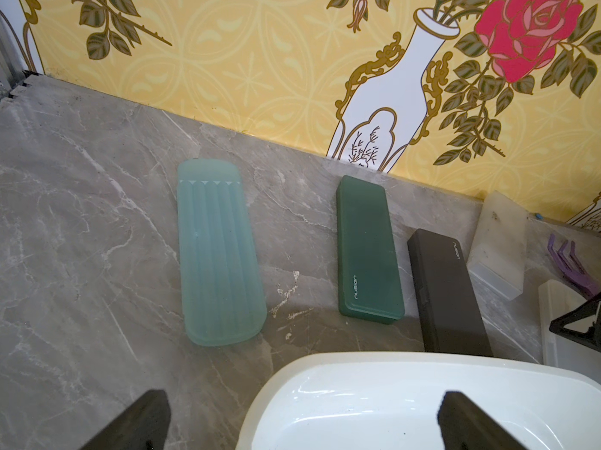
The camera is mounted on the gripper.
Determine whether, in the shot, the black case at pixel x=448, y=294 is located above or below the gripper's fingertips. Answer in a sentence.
In the shot, the black case at pixel x=448, y=294 is above the gripper's fingertips.
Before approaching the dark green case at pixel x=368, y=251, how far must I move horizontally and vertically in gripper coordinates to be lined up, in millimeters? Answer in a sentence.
To line the gripper up with the dark green case at pixel x=368, y=251 in its own frame, it should move 84 mm to the right and 77 mm down.
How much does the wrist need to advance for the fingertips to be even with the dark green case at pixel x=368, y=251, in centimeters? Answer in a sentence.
The fingertips would draw level with the dark green case at pixel x=368, y=251 after a forward move of 24.5 cm.
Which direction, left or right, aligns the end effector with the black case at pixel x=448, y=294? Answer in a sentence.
In the photo, the black case at pixel x=448, y=294 is found to the right of the gripper.
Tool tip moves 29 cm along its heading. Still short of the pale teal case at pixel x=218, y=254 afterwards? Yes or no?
No
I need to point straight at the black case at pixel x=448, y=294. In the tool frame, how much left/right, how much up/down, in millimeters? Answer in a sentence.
To line the gripper up with the black case at pixel x=448, y=294 in its own frame, it should move 181 mm to the right and 119 mm down.
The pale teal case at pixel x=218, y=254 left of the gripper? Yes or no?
Yes
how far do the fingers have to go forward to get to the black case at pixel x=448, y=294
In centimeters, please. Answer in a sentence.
The remaining forward travel before the fingers are even with the black case at pixel x=448, y=294 is 22.3 cm.
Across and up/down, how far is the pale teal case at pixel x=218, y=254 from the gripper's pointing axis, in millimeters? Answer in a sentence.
In the gripper's own frame, pointing the fingers straight at the pale teal case at pixel x=218, y=254 calls for a shift of 87 mm to the left and 61 mm down.
